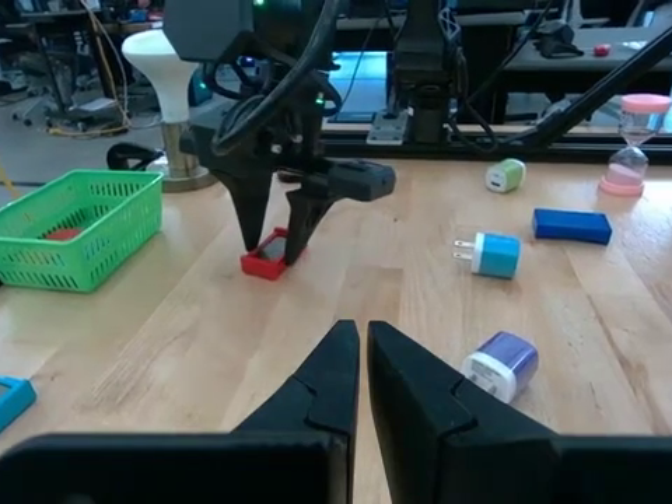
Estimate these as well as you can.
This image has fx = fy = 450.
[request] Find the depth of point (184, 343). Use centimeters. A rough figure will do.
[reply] Around 31 centimeters
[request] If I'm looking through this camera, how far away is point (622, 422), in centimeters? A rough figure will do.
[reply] Around 25 centimeters
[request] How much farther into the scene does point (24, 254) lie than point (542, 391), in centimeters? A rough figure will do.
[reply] Around 7 centimeters
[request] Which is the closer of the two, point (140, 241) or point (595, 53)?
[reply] Point (140, 241)
